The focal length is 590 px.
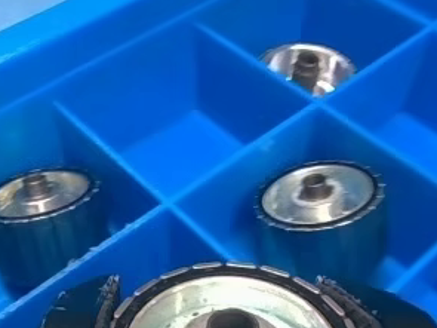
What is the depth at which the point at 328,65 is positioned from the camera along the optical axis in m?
0.206

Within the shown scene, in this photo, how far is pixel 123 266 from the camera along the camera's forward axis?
147 mm

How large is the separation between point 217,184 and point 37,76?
5.8cm

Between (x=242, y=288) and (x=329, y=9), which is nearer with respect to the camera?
(x=242, y=288)

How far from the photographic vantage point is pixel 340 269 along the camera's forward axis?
16.1 centimetres

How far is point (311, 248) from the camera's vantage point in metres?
0.158

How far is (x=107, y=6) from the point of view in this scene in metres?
0.167

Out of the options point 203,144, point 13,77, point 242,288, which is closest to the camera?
point 242,288

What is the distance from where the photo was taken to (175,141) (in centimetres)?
21.0

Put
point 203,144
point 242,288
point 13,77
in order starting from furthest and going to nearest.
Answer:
1. point 203,144
2. point 13,77
3. point 242,288

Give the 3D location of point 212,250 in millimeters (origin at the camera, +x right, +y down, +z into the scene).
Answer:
(-2, 22, 148)

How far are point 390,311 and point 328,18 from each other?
160 millimetres

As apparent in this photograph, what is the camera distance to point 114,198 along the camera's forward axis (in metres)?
0.167

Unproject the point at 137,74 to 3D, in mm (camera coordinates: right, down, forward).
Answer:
(-26, -28, 187)

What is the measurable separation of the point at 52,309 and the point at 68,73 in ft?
0.330

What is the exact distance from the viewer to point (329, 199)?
0.542ft

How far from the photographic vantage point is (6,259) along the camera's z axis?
0.498ft

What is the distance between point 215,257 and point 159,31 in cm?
7.5

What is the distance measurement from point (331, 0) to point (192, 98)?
60 millimetres

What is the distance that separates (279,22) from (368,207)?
0.091m

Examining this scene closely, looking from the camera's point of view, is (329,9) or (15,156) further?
(329,9)

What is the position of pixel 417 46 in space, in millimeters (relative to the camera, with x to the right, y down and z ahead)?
(63, -37, 200)

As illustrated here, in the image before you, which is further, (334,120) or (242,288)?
(334,120)
